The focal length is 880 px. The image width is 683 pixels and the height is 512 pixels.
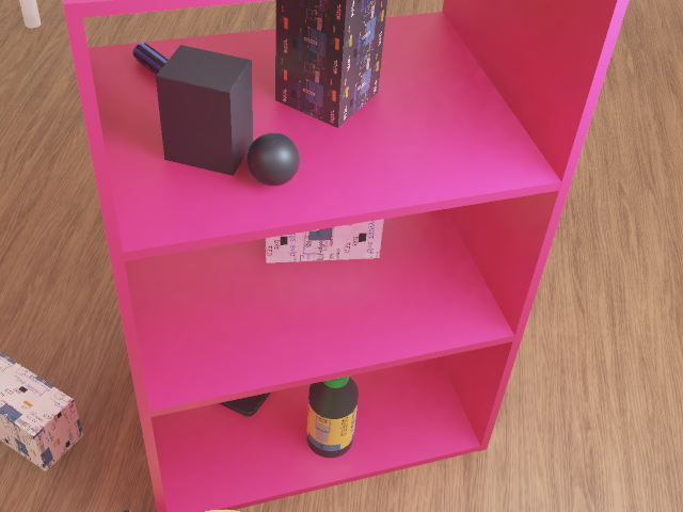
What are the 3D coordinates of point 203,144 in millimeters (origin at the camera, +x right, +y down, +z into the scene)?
(-111, -89, 711)

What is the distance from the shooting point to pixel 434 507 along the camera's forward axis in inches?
38.91

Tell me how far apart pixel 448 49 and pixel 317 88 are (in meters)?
0.18

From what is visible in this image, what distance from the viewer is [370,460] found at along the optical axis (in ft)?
3.33

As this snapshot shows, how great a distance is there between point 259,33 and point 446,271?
1.033 feet

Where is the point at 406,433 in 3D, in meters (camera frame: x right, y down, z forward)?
(0.076, 0.210, 1.043)

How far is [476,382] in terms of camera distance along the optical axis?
1.01m

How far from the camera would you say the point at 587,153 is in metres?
1.46

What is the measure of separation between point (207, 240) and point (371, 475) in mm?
446

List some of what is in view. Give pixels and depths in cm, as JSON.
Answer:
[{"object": "bottle", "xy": [332, 416], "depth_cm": 95.5}, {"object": "ball", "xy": [273, 159], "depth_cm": 69.0}, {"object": "box", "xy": [18, 408], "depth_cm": 96.6}]

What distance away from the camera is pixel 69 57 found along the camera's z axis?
1.57 metres

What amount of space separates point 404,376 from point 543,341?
0.20m

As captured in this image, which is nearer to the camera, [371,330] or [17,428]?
[371,330]

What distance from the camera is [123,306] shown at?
0.70 metres

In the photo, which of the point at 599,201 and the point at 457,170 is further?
the point at 599,201

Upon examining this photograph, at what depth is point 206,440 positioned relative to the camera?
3.356 feet

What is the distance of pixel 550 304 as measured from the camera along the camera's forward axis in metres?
1.22

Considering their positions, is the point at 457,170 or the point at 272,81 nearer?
the point at 457,170
